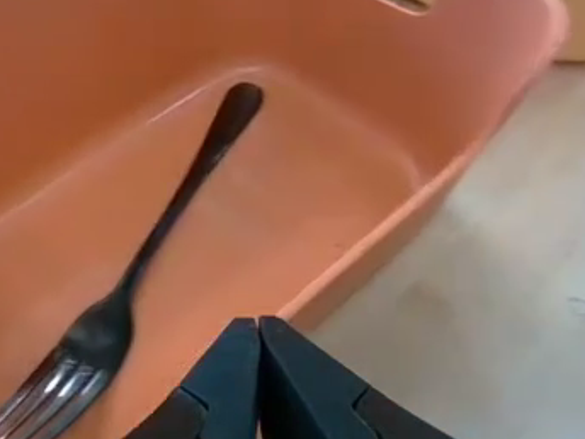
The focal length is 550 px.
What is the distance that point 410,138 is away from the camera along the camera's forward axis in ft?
0.732

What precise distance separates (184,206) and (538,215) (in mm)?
131

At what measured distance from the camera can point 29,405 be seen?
0.525ft

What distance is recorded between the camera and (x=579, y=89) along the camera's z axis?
25.7 cm

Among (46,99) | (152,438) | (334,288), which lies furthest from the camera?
(46,99)

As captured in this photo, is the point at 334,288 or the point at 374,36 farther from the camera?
the point at 374,36

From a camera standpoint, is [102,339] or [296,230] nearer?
[102,339]

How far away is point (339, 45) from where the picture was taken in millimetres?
227

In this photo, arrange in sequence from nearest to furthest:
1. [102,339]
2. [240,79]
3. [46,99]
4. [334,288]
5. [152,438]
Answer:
[152,438], [334,288], [102,339], [46,99], [240,79]

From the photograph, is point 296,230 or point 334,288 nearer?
point 334,288

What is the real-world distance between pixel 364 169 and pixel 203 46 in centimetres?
9.1

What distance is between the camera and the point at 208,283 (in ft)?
0.637

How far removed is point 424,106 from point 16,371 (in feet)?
0.564

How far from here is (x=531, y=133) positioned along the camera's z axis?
241mm

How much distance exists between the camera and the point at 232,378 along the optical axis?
2.97 inches

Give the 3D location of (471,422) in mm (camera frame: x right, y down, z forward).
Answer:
(53, 61, 170)

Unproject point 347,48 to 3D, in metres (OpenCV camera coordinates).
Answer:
(0.020, -0.067, 0.225)

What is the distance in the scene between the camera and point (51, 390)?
0.163m

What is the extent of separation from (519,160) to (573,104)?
0.138 ft

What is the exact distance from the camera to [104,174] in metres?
0.222

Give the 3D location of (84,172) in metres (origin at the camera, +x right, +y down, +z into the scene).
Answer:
(-0.087, -0.020, 0.222)

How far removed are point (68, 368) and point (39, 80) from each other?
0.352 feet

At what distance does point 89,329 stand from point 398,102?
5.59 inches
